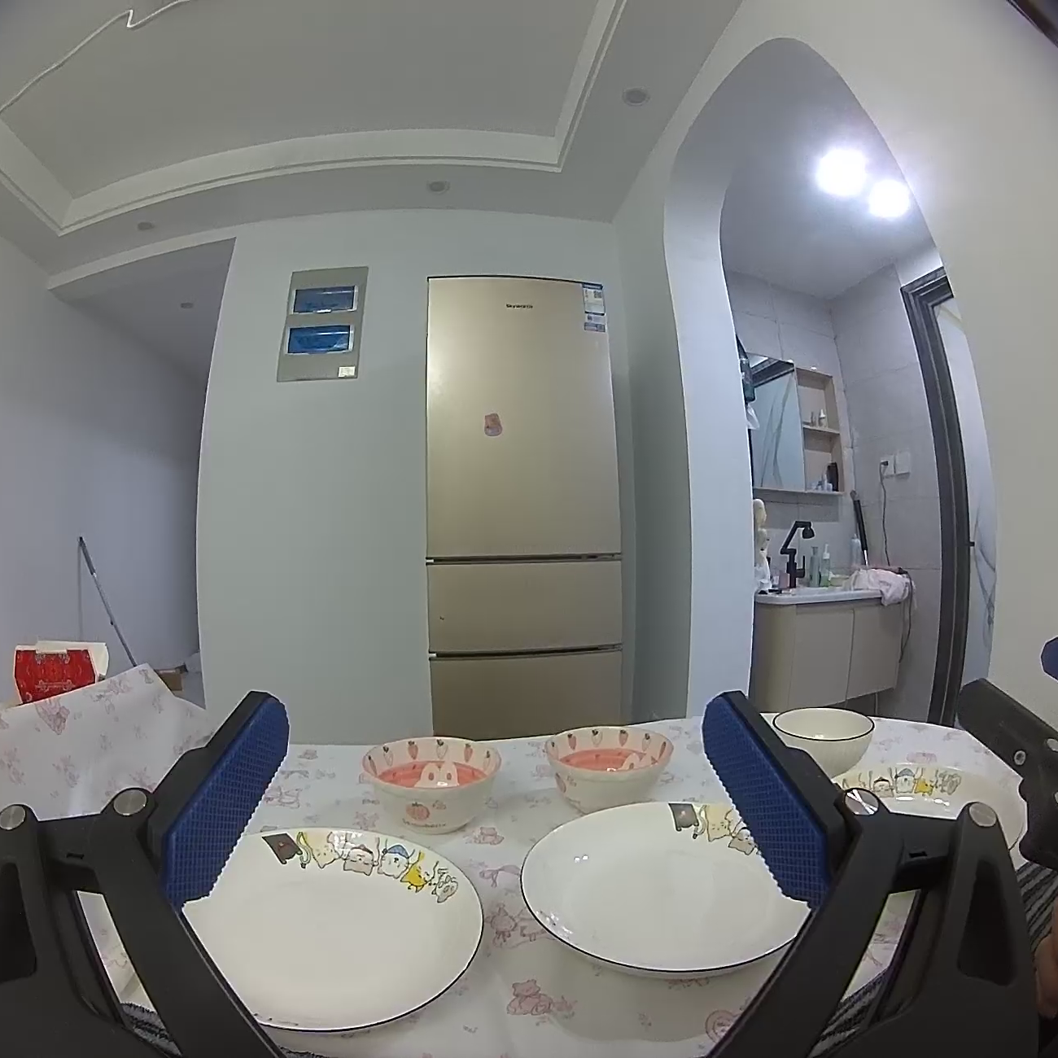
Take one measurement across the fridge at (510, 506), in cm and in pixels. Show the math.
True size ≈ 51.2 cm
Edge pixels: (427, 509), (618, 504)
Apparent size = sqrt((618 - 427)^2 + (509 - 504)^2) = 191 px
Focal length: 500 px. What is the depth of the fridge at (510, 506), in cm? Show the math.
Distance = focal length * true size / apparent size = 500 * 51.2 / 191 = 134.0 cm
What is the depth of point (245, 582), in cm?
171.1
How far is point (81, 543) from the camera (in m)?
2.20
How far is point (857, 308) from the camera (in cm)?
179.9
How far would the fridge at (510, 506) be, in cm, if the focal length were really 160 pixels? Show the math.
Distance = focal length * true size / apparent size = 160 * 51.2 / 191 = 42.9 cm
